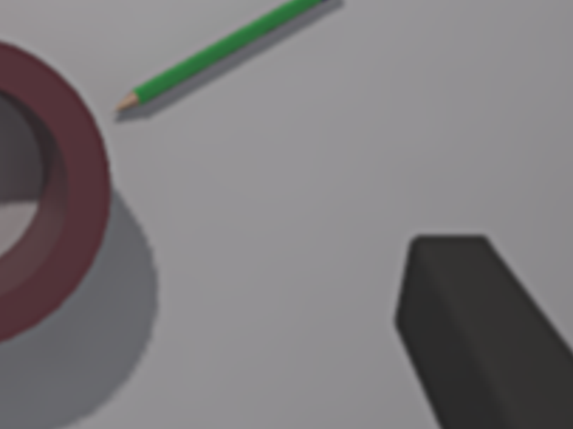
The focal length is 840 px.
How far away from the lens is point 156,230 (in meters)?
0.349

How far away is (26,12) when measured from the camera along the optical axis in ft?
1.018

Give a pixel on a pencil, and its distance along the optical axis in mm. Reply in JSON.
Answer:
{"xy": [230, 43], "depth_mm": 344}

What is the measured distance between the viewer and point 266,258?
14.74 inches

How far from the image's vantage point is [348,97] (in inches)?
14.99

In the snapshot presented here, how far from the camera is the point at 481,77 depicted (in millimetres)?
410

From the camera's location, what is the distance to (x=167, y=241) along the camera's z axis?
1.156ft
